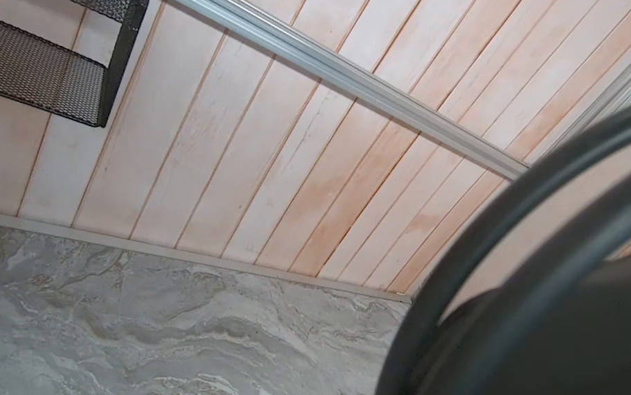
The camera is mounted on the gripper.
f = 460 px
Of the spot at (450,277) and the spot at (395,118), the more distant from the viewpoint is the spot at (395,118).
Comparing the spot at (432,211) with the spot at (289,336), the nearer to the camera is the spot at (289,336).
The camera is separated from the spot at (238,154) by 729 mm.
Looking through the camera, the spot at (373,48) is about 669 mm away.
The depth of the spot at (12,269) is 627 mm.
